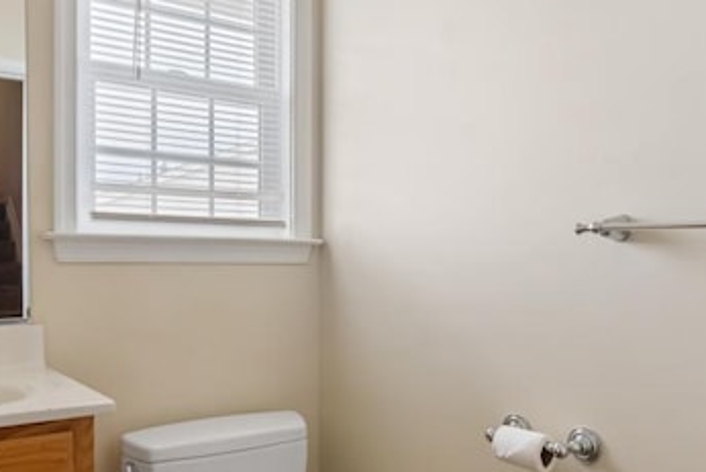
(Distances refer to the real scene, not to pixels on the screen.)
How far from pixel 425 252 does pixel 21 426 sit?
1.02 metres

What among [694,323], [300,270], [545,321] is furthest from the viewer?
[300,270]

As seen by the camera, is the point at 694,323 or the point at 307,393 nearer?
the point at 694,323

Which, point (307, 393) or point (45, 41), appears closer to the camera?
point (45, 41)

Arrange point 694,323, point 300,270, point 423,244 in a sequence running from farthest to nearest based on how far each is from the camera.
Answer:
point 300,270 > point 423,244 > point 694,323

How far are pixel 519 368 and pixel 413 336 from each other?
343mm

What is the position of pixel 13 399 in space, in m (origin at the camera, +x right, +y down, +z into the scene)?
(-0.71, 0.34, 1.34)

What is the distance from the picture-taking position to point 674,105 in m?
1.26

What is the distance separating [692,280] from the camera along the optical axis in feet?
4.01

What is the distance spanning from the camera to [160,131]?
1.88 metres

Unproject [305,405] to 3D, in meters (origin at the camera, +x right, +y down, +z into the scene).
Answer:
(-0.15, 0.53, 2.07)

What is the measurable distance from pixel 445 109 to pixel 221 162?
0.69 metres

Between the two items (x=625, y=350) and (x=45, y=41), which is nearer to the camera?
(x=625, y=350)

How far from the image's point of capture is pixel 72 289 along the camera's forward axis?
5.49 feet

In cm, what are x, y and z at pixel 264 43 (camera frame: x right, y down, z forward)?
(-28, -58, 208)

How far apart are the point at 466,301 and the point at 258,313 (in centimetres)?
66

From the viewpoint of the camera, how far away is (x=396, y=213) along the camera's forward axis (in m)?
1.83

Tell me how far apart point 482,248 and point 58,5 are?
4.00 feet

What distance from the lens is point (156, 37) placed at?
6.16 feet

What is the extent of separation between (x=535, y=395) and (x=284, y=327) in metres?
0.83

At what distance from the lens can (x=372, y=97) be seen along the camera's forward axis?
6.31ft

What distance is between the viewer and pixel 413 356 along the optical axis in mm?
1762

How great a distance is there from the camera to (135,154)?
1.83m
